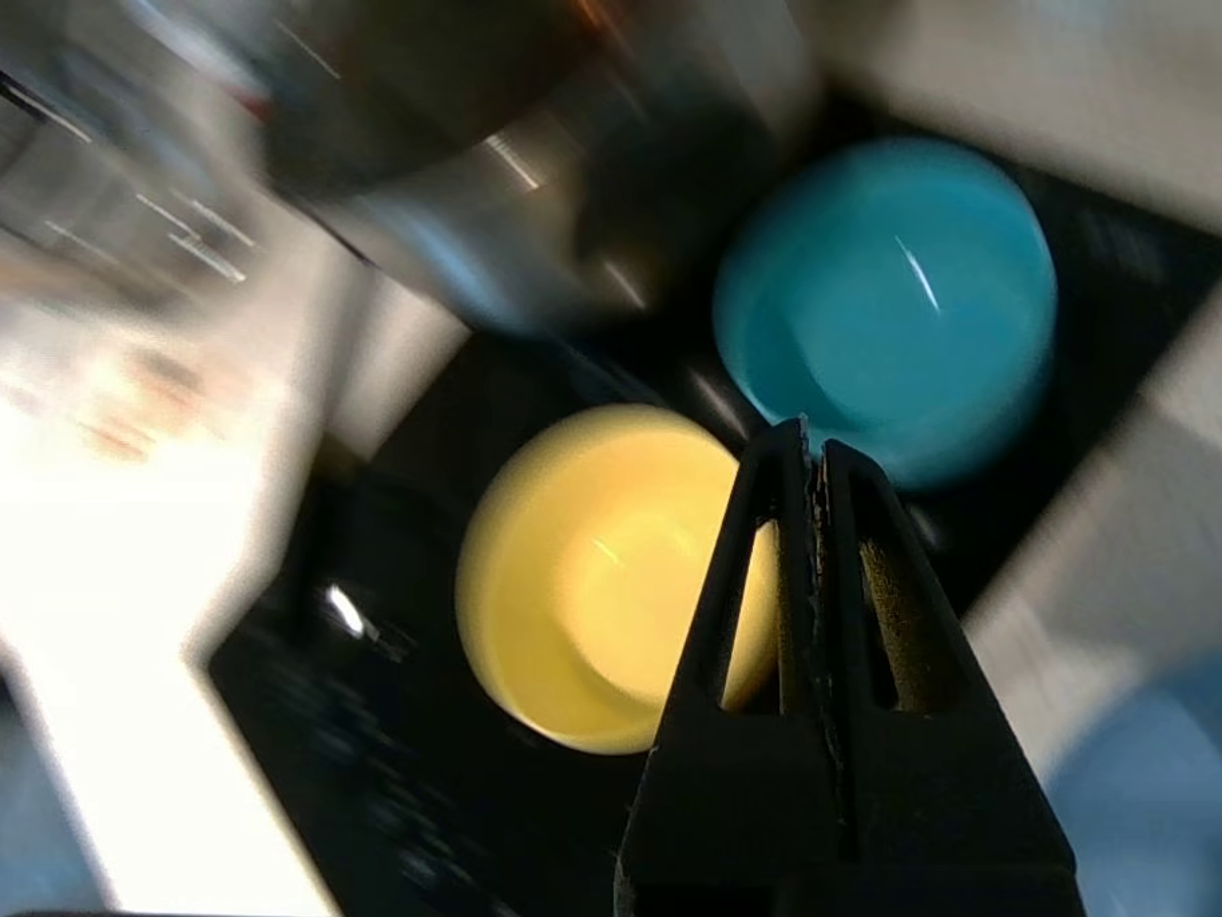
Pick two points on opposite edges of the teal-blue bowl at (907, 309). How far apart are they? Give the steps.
Physical size ≈ 12.6 cm
Edges: (761, 213), (1039, 396)
Apparent size = √((1039 − 761)² + (396 − 213)²) = 333 px
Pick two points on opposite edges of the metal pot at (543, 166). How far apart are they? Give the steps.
Physical size ≈ 20.0 cm
Edges: (268, 166), (777, 166)
Apparent size = 777 − 268 = 509 px
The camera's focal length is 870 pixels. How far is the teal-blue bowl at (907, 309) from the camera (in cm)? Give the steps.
Distance from the camera = focal length × physical size ÷ apparent size = 870 × 12.6 ÷ 333 = 32.9 cm
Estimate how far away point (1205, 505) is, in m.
0.268
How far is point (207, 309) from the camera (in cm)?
53.1
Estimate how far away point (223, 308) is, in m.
0.525
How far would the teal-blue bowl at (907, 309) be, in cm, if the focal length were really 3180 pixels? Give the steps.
Distance from the camera = focal length × physical size ÷ apparent size = 3180 × 12.6 ÷ 333 = 120.3 cm
